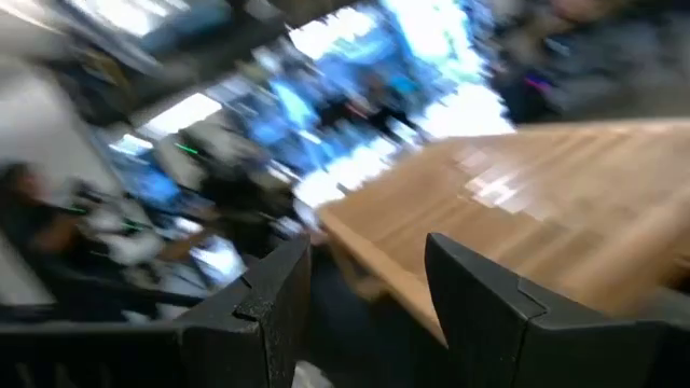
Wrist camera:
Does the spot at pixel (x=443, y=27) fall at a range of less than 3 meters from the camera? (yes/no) no
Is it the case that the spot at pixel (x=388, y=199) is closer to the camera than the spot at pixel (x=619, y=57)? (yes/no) yes
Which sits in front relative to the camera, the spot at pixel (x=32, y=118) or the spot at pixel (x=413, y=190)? The spot at pixel (x=413, y=190).
